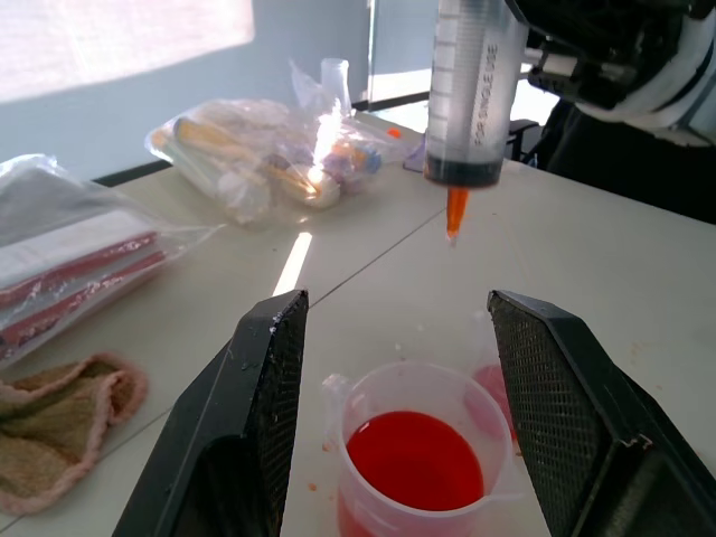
**Question:** How much further from the lens than the point at column 534, row 356 is the point at column 337, row 510, in cm?
**Answer:** 20.6cm

**Question:** Tell me: the point at column 99, row 472 or the point at column 613, row 73, which is nearer the camera?
**Answer:** the point at column 613, row 73

**Question:** Distance, the point at column 364, row 506 to the point at column 534, row 356, in cm?
**Answer:** 17.1cm

